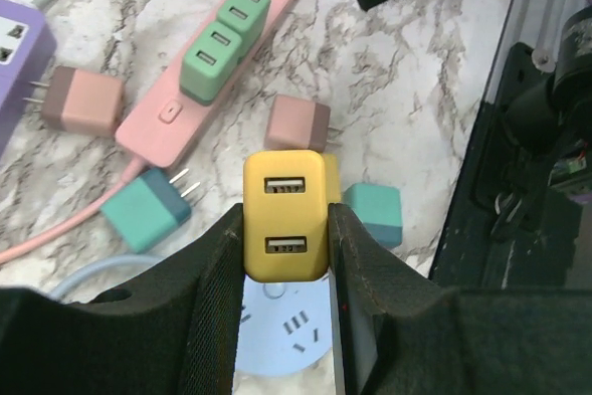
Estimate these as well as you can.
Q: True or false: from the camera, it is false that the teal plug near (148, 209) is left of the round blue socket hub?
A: false
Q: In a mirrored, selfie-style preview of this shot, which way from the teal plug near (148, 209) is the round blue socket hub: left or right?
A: left
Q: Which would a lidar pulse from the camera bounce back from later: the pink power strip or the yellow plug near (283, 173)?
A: the pink power strip
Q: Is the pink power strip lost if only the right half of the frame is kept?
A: yes
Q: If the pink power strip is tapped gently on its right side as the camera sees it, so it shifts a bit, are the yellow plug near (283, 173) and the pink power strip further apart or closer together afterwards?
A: further apart
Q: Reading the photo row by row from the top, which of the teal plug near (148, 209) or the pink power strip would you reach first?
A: the pink power strip
